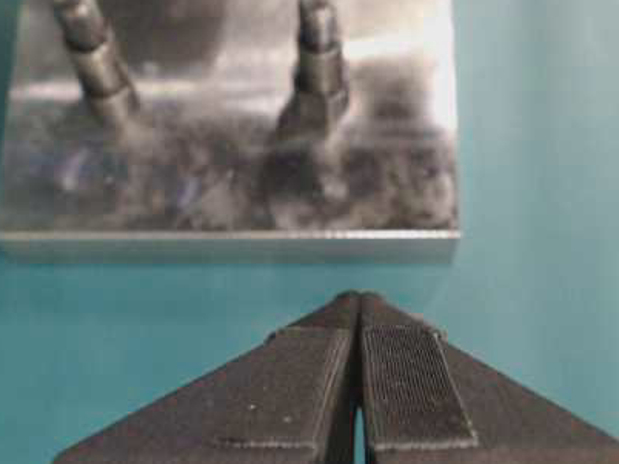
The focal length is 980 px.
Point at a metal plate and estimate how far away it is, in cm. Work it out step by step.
Pixel: (202, 179)
Endpoints: (8, 119), (455, 113)
Size in the image = √((455 − 8)² + (119 − 113)²) = 447 px
Real size ≈ 14.5 cm
Depth = focal length × real size ÷ size in the image = 980 × 14.5 ÷ 447 = 31.8 cm
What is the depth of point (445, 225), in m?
0.306
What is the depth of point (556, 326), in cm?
31.9
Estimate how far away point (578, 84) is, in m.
0.349
